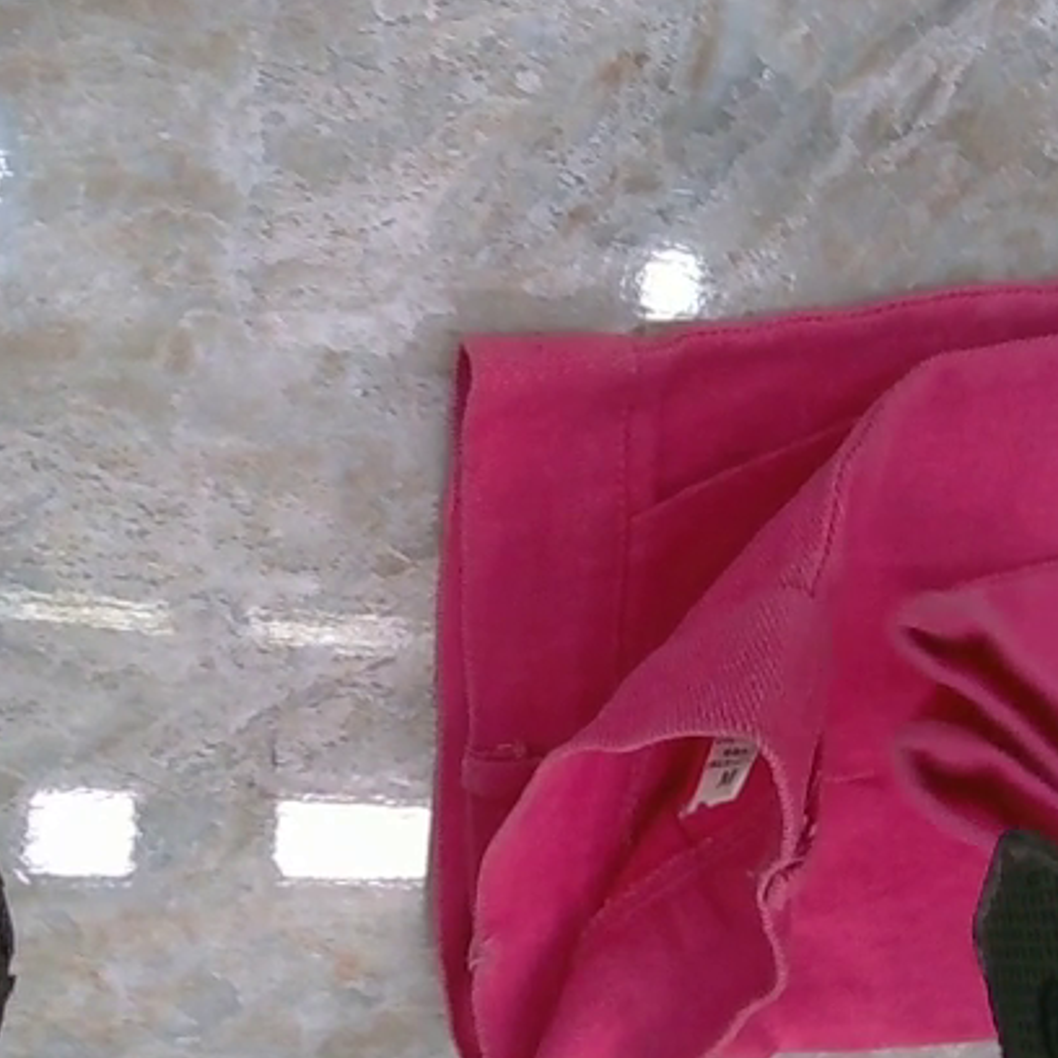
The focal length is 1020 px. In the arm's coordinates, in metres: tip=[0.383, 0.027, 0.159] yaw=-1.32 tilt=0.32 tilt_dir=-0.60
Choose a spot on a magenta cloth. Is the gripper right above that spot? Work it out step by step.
Magenta cloth: pixel (955, 548)
Going straight down, the gripper lands at: (331, 525)
Offset right in the picture: about 0.154 m
Offset up in the picture: about -0.012 m
Picture right, in the arm's axes = (cos(yaw), sin(yaw)) = (cos(-1.32), sin(-1.32)) = (0.248, -0.969)
Picture up, in the arm's axes = (-sin(yaw), cos(yaw)) = (0.969, 0.248)
Move = offset right * picture right + offset up * picture up = 0.154 * (0.248, -0.969) + (-0.012) * (0.969, 0.248) = (0.027, -0.152) m
Goal = tip + move = (0.383, 0.027) + (0.027, -0.152) = (0.410, -0.125) m
Distance to move = sqrt(0.027^2 + (-0.152)^2) = 0.154 m
Lined up (within 0.02 m)? 0.154 >= 0.02, so no
